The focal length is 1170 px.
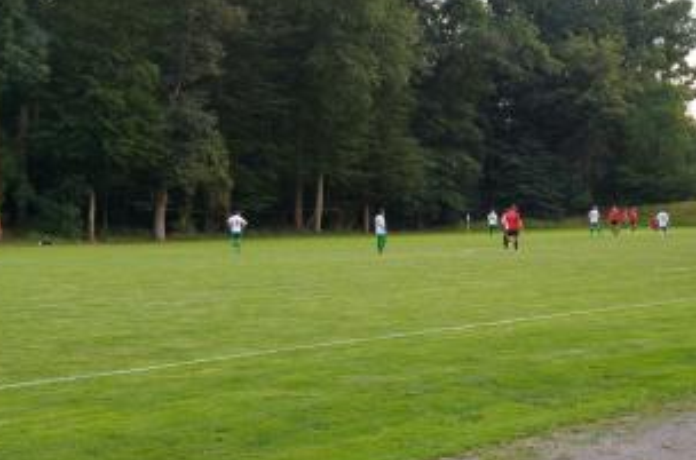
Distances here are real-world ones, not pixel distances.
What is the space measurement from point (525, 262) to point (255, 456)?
2901cm

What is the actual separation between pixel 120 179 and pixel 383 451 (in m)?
67.0

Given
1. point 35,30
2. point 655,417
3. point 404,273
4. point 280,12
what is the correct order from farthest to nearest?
1. point 280,12
2. point 35,30
3. point 404,273
4. point 655,417

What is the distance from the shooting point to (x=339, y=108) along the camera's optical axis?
261ft

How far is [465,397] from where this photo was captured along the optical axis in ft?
35.7

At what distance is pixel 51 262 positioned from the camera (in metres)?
40.1

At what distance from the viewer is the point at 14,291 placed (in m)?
25.0

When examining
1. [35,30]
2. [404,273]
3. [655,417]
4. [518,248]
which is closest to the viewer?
[655,417]

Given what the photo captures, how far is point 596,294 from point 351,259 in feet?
56.7

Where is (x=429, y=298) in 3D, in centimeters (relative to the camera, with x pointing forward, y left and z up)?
(2227, -154, -131)

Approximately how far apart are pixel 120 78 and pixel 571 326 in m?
57.0

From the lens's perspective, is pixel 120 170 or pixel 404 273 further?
pixel 120 170

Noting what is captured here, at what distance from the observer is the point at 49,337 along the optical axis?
643 inches

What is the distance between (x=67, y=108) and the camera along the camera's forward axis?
2797 inches

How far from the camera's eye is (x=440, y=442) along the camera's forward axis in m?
8.81

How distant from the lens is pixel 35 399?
36.2 feet

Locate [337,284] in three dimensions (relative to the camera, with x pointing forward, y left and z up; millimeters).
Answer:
(26519, 236, -1248)

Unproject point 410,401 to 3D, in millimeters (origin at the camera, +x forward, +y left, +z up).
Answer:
(10606, -571, -1561)

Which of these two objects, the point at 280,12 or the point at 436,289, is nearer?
the point at 436,289

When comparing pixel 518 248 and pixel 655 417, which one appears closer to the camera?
pixel 655 417

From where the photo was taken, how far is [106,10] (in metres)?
71.3

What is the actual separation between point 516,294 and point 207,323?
7.54 m

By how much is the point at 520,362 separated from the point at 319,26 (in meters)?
67.8
